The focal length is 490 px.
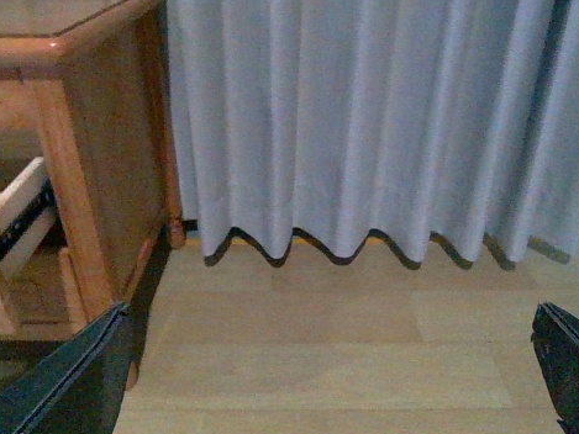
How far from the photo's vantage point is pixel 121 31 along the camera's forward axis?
642mm

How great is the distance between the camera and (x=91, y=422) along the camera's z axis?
84mm

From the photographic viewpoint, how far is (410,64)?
0.795 meters

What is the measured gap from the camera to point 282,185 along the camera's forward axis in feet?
2.962

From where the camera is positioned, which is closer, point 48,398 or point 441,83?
point 48,398

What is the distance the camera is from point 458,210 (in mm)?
949

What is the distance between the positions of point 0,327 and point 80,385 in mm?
474

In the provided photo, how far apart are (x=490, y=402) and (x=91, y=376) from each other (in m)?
0.749

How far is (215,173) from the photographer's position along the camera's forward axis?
893mm

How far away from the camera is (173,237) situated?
0.988 meters

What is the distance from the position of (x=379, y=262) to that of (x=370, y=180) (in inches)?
7.03

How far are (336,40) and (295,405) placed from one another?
56.6cm

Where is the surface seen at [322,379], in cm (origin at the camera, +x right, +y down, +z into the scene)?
(5.1, 24.7, 74.8)

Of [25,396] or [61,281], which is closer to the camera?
[25,396]

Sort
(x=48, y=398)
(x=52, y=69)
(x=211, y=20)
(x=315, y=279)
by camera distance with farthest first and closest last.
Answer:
(x=315, y=279) > (x=211, y=20) > (x=52, y=69) > (x=48, y=398)

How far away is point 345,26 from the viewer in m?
0.772

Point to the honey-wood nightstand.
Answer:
(32, 27)

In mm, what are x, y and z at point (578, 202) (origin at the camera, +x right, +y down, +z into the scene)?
(547, -27, 922)
